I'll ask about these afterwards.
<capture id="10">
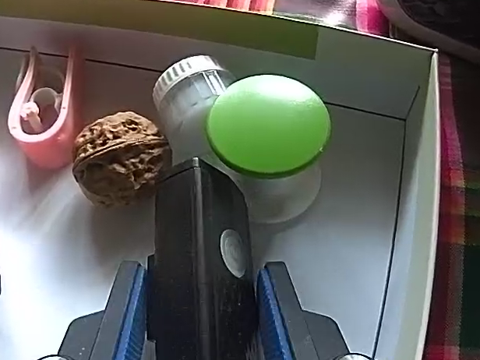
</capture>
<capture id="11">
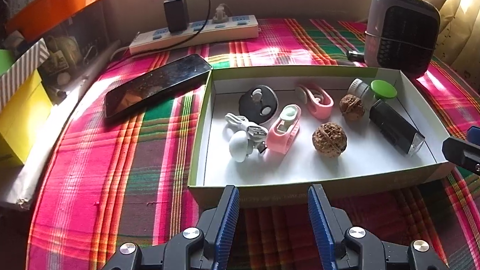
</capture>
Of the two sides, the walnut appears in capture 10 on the left.
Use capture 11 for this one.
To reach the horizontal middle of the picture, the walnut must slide left.
